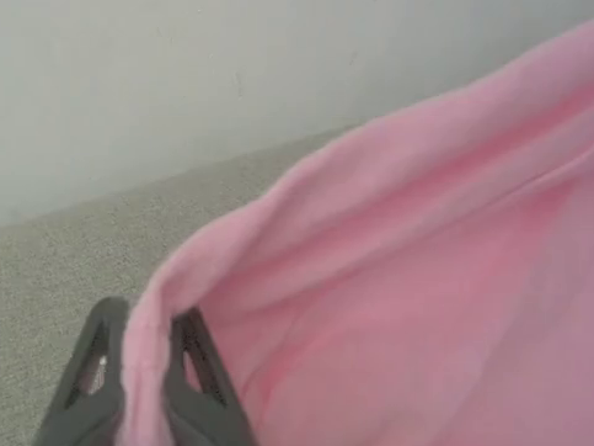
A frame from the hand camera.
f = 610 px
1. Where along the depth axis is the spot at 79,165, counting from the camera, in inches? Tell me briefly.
The camera is separated from the spot at 79,165 by 18.5 inches.
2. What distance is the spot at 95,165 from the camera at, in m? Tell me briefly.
Relative to the camera, the spot at 95,165 sits at a depth of 0.478 metres.
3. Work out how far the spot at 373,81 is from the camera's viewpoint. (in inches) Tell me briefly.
The spot at 373,81 lies at roughly 22.4 inches from the camera.
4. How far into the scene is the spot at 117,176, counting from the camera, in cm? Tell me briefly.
The spot at 117,176 lies at roughly 49.4 centimetres from the camera.
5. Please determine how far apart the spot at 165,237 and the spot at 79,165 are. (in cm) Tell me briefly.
Between the spot at 165,237 and the spot at 79,165, the distance is 20.4 centimetres.
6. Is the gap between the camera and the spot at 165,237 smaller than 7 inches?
nope
